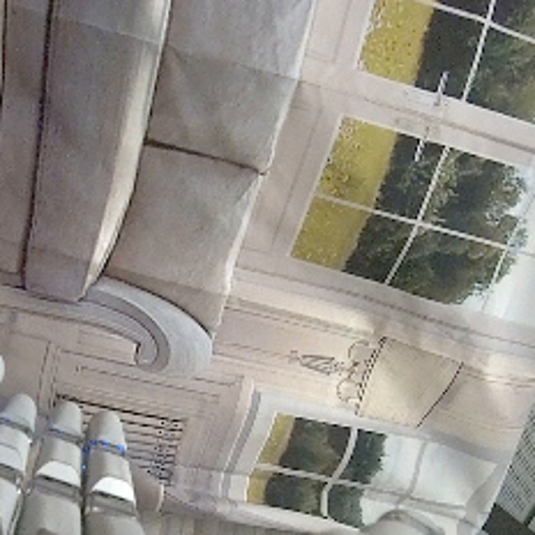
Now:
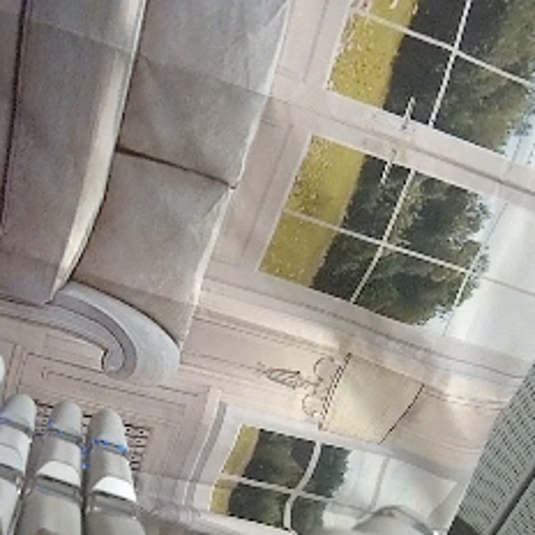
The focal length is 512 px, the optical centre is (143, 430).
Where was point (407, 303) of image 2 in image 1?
[442, 282]
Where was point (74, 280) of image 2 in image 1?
[106, 275]
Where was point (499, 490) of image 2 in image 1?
[533, 472]
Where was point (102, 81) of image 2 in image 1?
[130, 75]
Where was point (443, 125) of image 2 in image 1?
[477, 99]
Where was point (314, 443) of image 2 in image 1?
[350, 429]
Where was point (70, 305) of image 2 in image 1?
[102, 300]
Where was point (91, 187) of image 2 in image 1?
[120, 181]
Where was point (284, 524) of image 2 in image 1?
[322, 512]
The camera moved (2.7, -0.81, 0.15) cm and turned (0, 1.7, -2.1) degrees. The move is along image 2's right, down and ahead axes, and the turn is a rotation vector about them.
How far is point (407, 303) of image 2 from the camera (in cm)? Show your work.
Same point in image 1: (442, 282)
Lens distortion: small, but non-square pixels can throw off triangulation
Depth ≈ 65.6 cm
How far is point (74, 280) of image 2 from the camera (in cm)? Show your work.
Same point in image 1: (106, 275)
Lens distortion: small, but non-square pixels can throw off triangulation
Depth ≈ 65.7 cm
